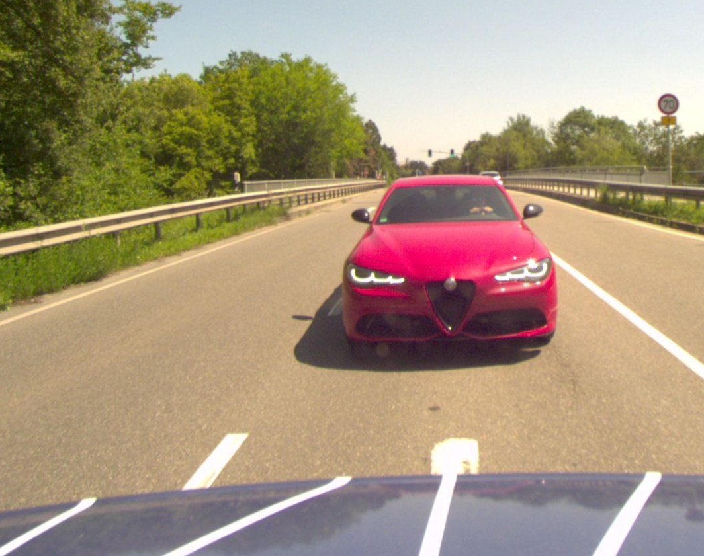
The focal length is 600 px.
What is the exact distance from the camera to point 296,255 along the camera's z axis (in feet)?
40.7

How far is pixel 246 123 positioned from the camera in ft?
187

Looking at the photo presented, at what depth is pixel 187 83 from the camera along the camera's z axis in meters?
56.3

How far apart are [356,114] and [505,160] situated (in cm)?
1968

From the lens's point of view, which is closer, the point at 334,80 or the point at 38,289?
the point at 38,289

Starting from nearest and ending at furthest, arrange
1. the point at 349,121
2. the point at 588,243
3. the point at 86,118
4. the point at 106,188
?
the point at 588,243 < the point at 86,118 < the point at 106,188 < the point at 349,121

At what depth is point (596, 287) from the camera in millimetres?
7702

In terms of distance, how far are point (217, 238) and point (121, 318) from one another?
700 cm

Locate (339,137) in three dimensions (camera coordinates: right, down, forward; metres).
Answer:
(-1.09, -15.25, 64.72)

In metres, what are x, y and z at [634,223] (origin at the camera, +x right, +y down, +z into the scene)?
(7.86, -1.46, 15.71)

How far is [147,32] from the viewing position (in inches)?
906

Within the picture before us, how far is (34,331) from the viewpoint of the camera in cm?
751

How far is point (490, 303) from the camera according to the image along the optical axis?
4646mm

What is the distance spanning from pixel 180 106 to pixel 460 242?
56.2 meters

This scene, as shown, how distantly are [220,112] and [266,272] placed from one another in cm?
4931

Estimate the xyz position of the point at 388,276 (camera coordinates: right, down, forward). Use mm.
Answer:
(316, -26, 4848)

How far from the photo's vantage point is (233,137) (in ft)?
189

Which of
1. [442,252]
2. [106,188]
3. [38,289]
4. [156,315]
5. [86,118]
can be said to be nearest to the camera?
[442,252]

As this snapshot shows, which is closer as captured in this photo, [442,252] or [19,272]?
[442,252]

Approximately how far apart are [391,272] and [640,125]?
7512 centimetres

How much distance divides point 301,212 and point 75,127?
29.2ft

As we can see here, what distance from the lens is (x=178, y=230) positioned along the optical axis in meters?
16.0

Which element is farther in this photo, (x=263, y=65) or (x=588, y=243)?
(x=263, y=65)
